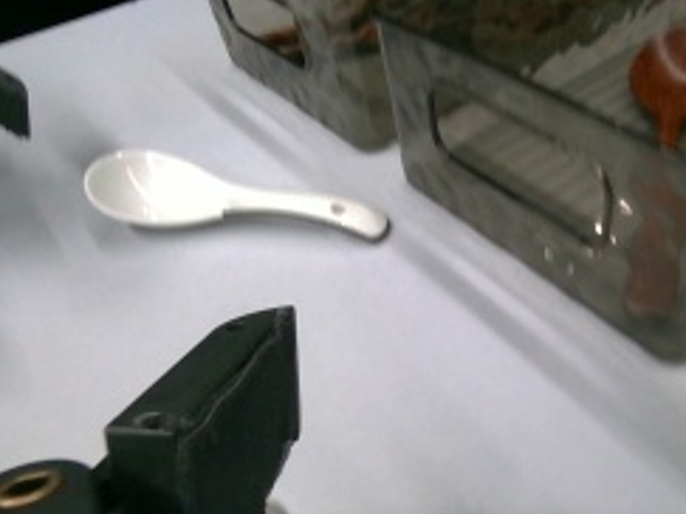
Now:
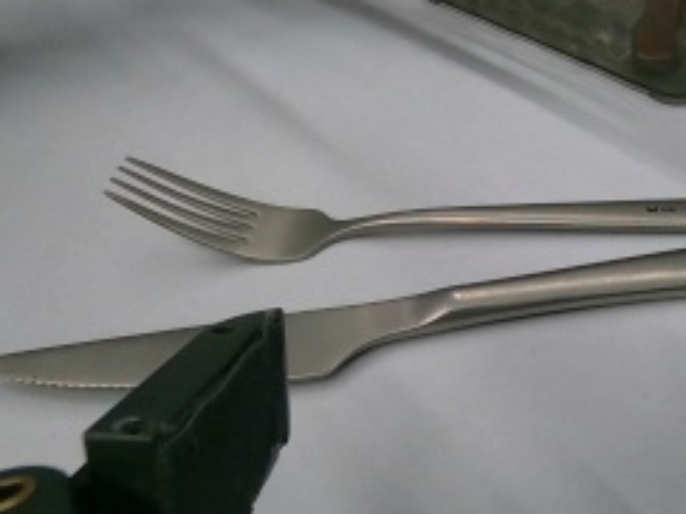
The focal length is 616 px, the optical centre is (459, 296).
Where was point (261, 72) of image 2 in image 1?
[228, 279]
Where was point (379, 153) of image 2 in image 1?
[347, 416]
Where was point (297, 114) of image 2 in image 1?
hidden
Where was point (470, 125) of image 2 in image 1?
[446, 379]
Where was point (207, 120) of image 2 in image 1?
[167, 347]
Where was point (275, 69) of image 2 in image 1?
[243, 275]
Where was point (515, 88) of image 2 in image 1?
[497, 326]
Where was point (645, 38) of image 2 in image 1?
[636, 298]
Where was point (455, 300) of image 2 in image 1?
out of view
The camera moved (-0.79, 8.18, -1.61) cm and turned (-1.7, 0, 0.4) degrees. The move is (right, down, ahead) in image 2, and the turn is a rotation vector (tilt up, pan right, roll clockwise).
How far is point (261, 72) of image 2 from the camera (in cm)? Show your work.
In image 1: (228, 279)
Lens distortion: small
Without the rotation = (228, 279) rotated by (1.7, 0, -0.4) degrees = (228, 262)
Shift in y = 262 - 72 = 190 px
Pixels from centre = 262 - 296 = -34 px
Depth = (focal length * move down - pixels from centre * move ahead) / shift = (616 * 8.18 - (-34) * (-1.61)) / 190 = (5038.88 - 54.74) / 190 = 4984.14 / 190 = 26.2 cm
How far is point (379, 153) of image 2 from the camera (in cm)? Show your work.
In image 1: (347, 416)
Lens distortion: small
Without the rotation = (347, 416) rotated by (1.7, 0, -0.4) degrees = (348, 398)
Shift in y = 398 - 153 = 245 px
Pixels from centre = 398 - 296 = 102 px
Depth = (focal length * move down - pixels from centre * move ahead) / shift = (616 * 8.18 - 102 * (-1.61)) / 245 = (5038.88 - (-164.22)) / 245 = 5203.1 / 245 = 21.2 cm
